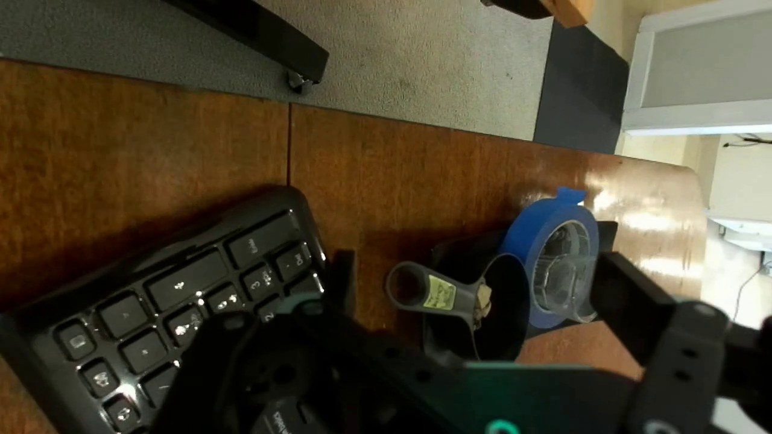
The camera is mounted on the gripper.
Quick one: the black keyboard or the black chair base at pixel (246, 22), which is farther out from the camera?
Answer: black chair base
